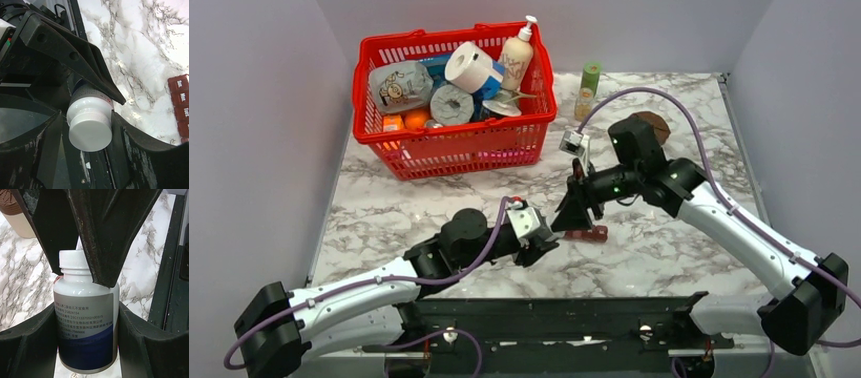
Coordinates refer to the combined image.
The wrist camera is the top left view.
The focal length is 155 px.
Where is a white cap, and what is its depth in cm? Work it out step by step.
Pixel: (89, 134)
Endpoints: (69, 131), (111, 131)
Size in pixels = 111 − 69 = 42 px
True size ≈ 3.7 cm
Distance = focal length × true size ÷ size in pixels = 155 × 3.7 ÷ 42 = 13.7 cm
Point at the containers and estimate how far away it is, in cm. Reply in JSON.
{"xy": [186, 110], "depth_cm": 28.0}
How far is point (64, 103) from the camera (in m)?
0.196
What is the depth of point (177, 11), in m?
0.332
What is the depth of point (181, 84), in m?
0.290
